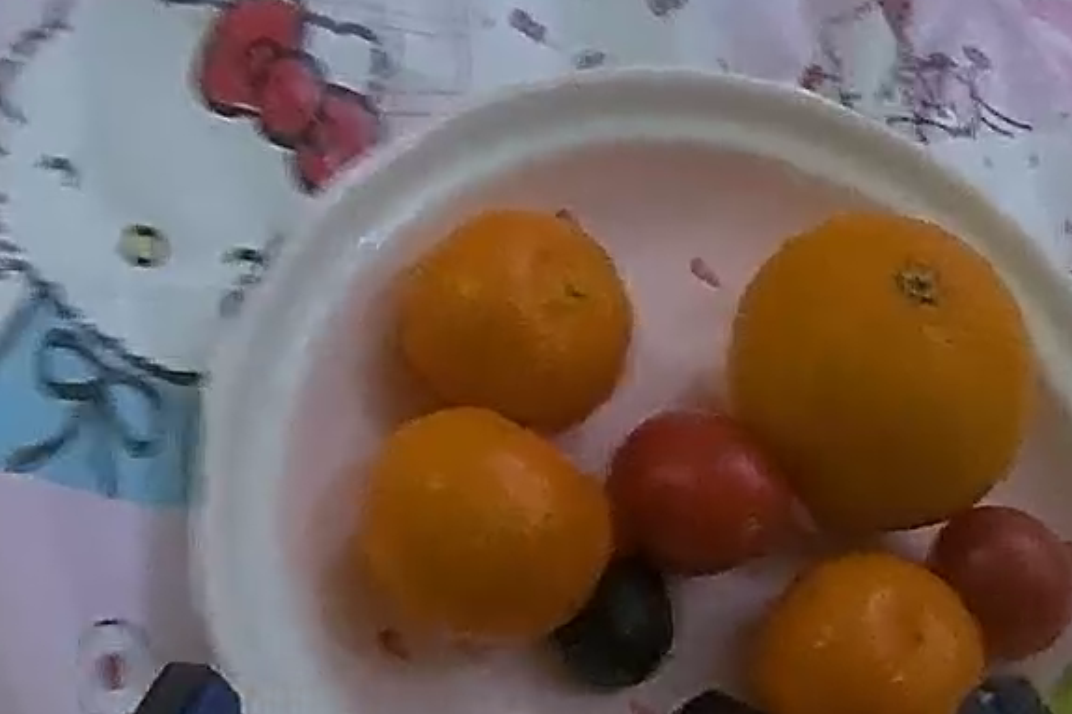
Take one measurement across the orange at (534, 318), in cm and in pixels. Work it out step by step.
True span ≈ 4.4 cm
Edges: (400, 280), (628, 345)
Apparent span = √((628 - 400)² + (345 - 280)²) = 237 px
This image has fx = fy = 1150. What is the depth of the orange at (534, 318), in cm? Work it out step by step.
Distance = focal length · true span / apparent span = 1150 · 4.4 / 237 = 21.4 cm
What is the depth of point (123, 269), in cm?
21.8
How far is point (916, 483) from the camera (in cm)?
20.7
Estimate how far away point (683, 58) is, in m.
0.265
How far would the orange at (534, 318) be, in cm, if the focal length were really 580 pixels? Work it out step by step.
Distance = focal length · true span / apparent span = 580 · 4.4 / 237 = 10.8 cm
